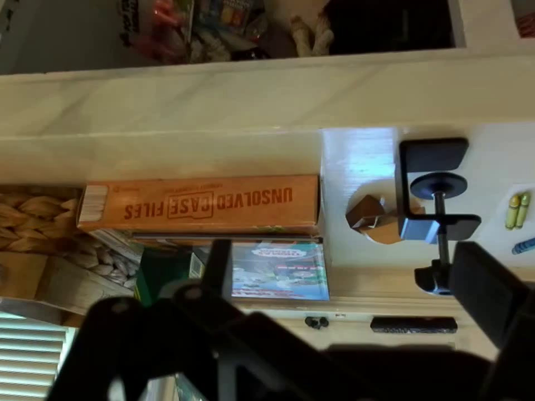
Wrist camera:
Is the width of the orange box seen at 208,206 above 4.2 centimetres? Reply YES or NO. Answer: YES.
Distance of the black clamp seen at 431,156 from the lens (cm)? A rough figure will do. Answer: 33 centimetres.
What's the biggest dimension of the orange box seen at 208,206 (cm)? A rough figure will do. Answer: 25 centimetres.
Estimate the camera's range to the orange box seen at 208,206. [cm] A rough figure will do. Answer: 40 centimetres.
